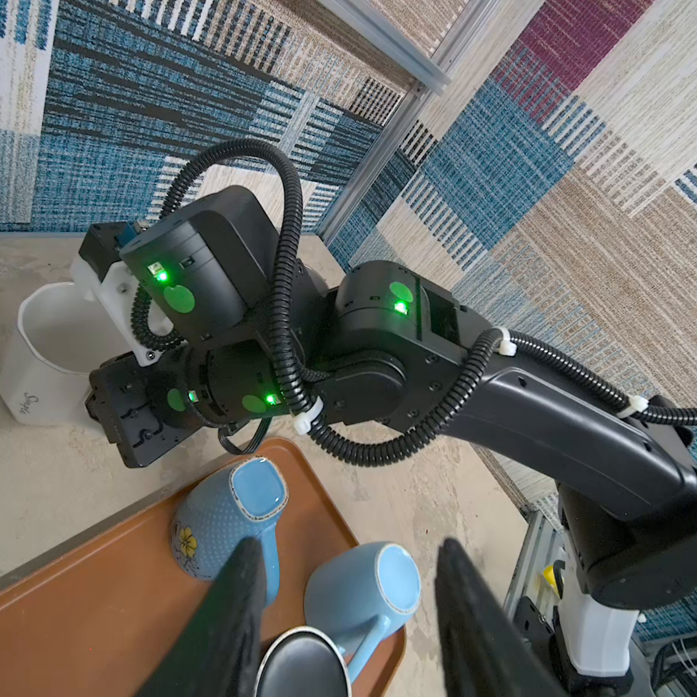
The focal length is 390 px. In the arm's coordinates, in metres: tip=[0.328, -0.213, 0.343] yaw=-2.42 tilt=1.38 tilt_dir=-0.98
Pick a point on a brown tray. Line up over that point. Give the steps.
Brown tray: pixel (76, 632)
Spot straight below the gripper: below the image
Gap right in the image ~ -0.037 m
Gap up in the image ~ 0.055 m
Image right, in the arm's axes = (cos(yaw), sin(yaw)) = (cos(-2.42), sin(-2.42)) = (-0.751, -0.661)
Image up, in the arm's axes = (-sin(yaw), cos(yaw)) = (0.661, -0.751)
Move = gap right * image right + gap up * image up = -0.037 * (-0.751, -0.661) + 0.055 * (0.661, -0.751) = (0.064, -0.017) m
Goal = tip + move = (0.328, -0.213) + (0.064, -0.017) = (0.392, -0.230) m
Length of the move = sqrt(0.064**2 + (-0.017)**2) = 0.066 m
Already lined up (within 0.02 m)? 0.066 >= 0.02, so no
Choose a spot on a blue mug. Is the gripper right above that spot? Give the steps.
Blue mug: pixel (363, 589)
Spot straight below the gripper: below the image
Gap right in the image ~ 0.165 m
Gap up in the image ~ 0.096 m
Image right, in the arm's axes = (cos(yaw), sin(yaw)) = (cos(-2.42), sin(-2.42)) = (-0.751, -0.661)
Image up, in the arm's axes = (-sin(yaw), cos(yaw)) = (0.661, -0.751)
Move = gap right * image right + gap up * image up = 0.165 * (-0.751, -0.661) + 0.096 * (0.661, -0.751) = (-0.060, -0.181) m
Goal = tip + move = (0.328, -0.213) + (-0.060, -0.181) = (0.268, -0.394) m
Length of the move = sqrt((-0.060)**2 + (-0.181)**2) = 0.191 m
Lined up (within 0.02 m)? 0.191 >= 0.02, so no
